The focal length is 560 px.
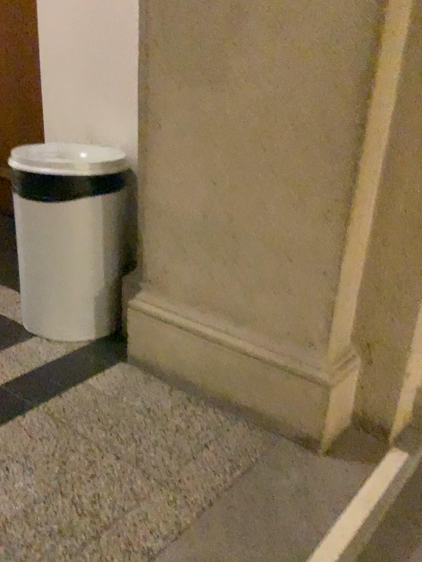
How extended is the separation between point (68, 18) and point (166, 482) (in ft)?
6.17

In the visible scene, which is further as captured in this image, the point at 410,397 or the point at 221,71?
the point at 410,397

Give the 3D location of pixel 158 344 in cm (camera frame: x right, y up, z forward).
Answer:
(-19, -23, 201)

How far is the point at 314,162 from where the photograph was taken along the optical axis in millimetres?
1510

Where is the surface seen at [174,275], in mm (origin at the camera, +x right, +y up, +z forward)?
(-126, 17, 1925)

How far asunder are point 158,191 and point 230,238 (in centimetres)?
30

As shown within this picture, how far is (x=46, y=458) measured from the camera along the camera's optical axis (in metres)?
1.63

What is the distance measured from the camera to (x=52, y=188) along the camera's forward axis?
202 cm

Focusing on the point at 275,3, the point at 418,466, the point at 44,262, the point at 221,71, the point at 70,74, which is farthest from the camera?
the point at 70,74

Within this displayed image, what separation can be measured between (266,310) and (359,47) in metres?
0.77

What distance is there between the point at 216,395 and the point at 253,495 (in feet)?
1.40

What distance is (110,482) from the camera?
1.56 m

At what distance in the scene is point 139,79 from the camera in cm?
196

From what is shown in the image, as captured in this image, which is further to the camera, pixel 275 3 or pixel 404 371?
pixel 404 371

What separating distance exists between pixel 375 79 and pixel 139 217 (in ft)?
3.34

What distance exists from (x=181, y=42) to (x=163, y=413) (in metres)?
1.17

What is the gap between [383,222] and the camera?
5.25ft

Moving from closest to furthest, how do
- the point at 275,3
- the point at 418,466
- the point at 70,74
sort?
the point at 275,3, the point at 418,466, the point at 70,74

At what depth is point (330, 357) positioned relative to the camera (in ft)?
5.41

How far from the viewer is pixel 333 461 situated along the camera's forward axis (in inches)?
67.4

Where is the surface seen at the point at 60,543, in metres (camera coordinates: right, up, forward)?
(-0.37, -0.64, 1.35)

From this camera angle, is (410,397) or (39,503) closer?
(39,503)

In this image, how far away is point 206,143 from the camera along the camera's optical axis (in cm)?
170
